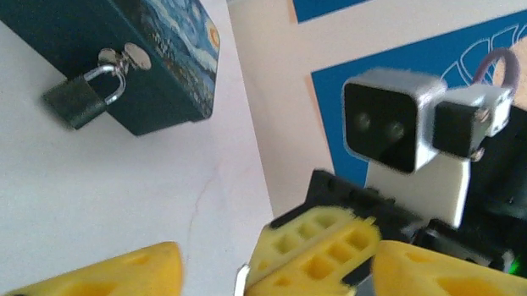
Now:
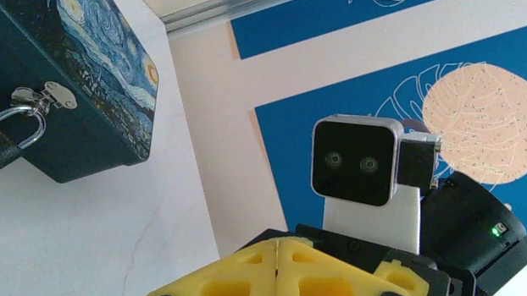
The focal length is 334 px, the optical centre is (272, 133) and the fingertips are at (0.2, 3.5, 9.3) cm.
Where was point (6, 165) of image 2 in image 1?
[94, 118]
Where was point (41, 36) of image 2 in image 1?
[120, 2]
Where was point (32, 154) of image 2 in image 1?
[114, 109]
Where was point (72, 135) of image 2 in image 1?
[146, 93]
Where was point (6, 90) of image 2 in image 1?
[93, 51]
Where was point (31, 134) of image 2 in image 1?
[114, 91]
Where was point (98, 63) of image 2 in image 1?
[168, 27]
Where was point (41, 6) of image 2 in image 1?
out of view
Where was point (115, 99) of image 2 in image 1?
[182, 60]
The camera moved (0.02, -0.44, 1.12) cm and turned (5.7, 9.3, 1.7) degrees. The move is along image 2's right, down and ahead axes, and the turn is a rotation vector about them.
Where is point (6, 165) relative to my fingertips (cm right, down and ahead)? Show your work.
Same point in image 1: (94, 118)
Lens distortion: small, but the point shifts too little to triangulate reliably
Depth ≈ 20.7 cm
Right of the camera ≈ -16.7 cm
Down from the camera ≈ 2.0 cm
Offset = (right, down, depth) − fingertips = (-16.7, 2.0, 20.7) − (0.2, 3.5, 9.3) = (-16.9, -1.5, 11.4) cm
Between the fingers? no
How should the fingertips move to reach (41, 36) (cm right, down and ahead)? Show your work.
Same point in image 1: (120, 2)
Lens distortion: small, but the point shifts too little to triangulate reliably
Depth ≈ 18.7 cm
Right of the camera ≈ -13.1 cm
Down from the camera ≈ -5.5 cm
Offset = (right, down, depth) − fingertips = (-13.1, -5.5, 18.7) − (0.2, 3.5, 9.3) = (-13.3, -9.0, 9.4) cm
Between the fingers? no
